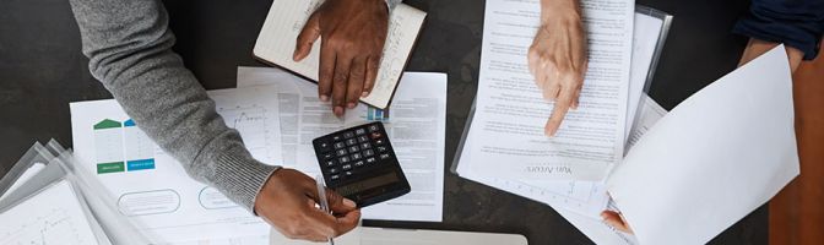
**Question:** What is the true 3D distance from the calculator at column 361, row 164 to the calculator display screen at column 367, row 184?
**Answer:** approx. 0.1 ft

**Question:** The printed document at column 400, row 126 — depth?
**Answer:** approx. 4.4 ft

**Question:** need distance the printed document at column 400, row 126 to the surface at column 510, row 37
**Answer:** approx. 0.7 ft

**Question:** Quick one: depth of the calculator display screen?
**Answer:** approx. 4.2 ft

**Question:** How far into the scene is the calculator, counting from the camera?
**Answer:** approx. 4.3 ft

**Question:** How much distance separates the camera from the surface at column 204, row 50?
**Answer:** approx. 4.4 ft

